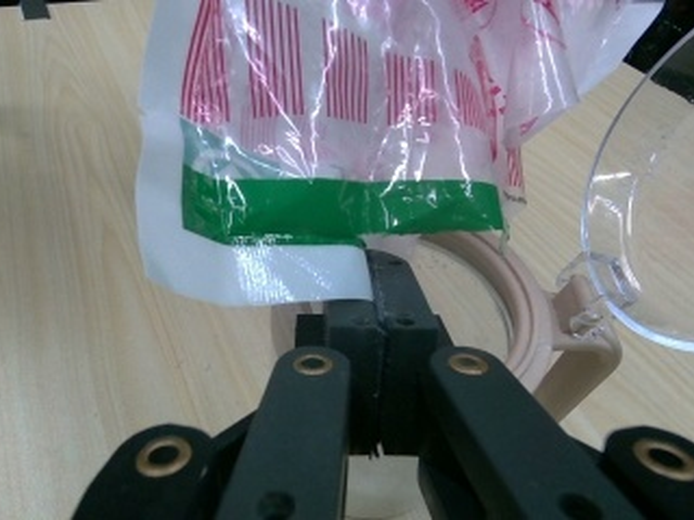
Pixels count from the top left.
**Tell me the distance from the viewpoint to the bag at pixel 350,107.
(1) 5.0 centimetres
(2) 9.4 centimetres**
2

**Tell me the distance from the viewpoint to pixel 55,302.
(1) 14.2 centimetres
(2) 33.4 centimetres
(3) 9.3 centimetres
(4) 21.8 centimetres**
4

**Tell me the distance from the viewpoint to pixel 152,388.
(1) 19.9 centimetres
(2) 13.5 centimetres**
1

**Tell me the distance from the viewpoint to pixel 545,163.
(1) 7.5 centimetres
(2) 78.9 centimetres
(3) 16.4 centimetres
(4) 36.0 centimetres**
4

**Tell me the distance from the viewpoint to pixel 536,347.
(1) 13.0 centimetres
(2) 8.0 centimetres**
1

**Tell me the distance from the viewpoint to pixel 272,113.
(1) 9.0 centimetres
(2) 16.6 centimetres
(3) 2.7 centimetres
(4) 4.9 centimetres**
1

